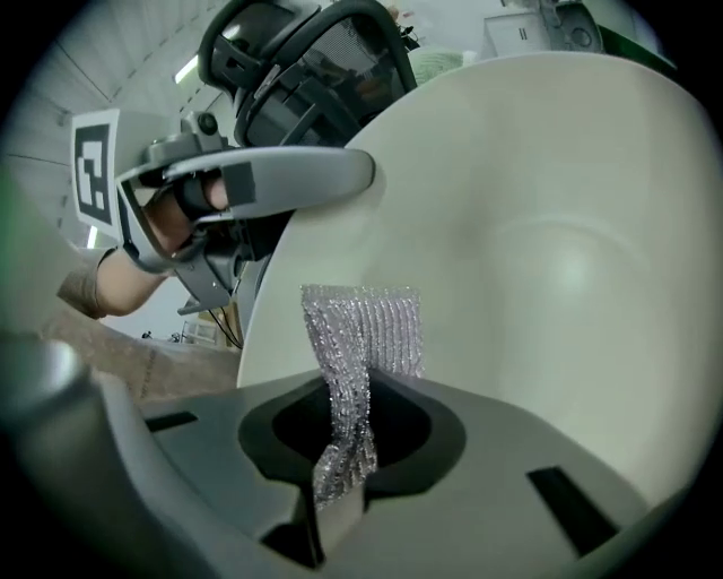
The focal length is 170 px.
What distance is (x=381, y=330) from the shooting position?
9.3 cm

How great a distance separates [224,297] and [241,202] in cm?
8.3

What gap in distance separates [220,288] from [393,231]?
0.422ft

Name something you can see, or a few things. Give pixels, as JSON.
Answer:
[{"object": "silver mesh scrubber", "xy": [362, 334]}]

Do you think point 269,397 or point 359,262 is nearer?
point 269,397

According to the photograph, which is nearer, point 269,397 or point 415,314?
point 269,397

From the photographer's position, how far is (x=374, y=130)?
80 mm

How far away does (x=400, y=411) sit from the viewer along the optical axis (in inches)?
2.68

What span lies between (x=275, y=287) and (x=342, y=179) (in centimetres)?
7.4

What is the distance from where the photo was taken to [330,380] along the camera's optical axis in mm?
75

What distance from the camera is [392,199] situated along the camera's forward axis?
3.66 inches

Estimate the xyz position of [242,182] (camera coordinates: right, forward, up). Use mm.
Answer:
(-53, 61, 46)

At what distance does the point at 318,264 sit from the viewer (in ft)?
0.334

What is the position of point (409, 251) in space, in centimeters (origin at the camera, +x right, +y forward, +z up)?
(3.0, 9.9, 2.1)

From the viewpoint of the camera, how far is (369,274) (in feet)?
0.334

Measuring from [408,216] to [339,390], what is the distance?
0.101 meters

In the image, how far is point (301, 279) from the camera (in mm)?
101
